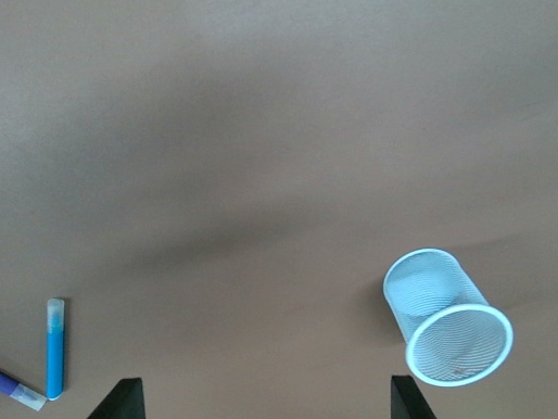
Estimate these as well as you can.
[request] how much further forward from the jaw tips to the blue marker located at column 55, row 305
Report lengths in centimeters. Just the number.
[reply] 25.5
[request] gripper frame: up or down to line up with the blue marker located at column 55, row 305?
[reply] down
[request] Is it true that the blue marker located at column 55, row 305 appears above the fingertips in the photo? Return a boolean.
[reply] true
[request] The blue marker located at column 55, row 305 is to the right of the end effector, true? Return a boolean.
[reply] false
